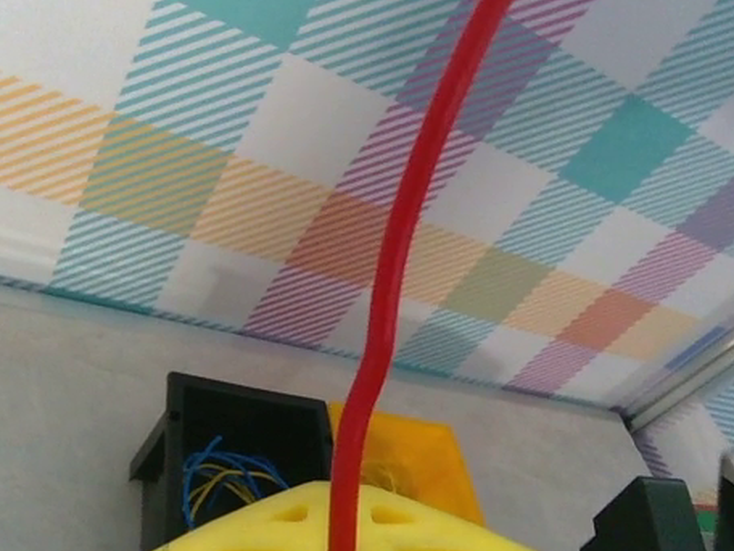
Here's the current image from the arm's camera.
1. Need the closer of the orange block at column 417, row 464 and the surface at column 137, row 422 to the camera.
surface at column 137, row 422
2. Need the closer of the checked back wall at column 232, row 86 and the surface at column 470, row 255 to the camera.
checked back wall at column 232, row 86
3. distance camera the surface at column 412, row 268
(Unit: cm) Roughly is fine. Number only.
59
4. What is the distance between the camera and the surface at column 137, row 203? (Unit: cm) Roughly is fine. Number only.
47
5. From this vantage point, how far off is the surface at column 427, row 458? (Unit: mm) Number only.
520
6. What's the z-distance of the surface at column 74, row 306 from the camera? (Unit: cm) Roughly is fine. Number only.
51
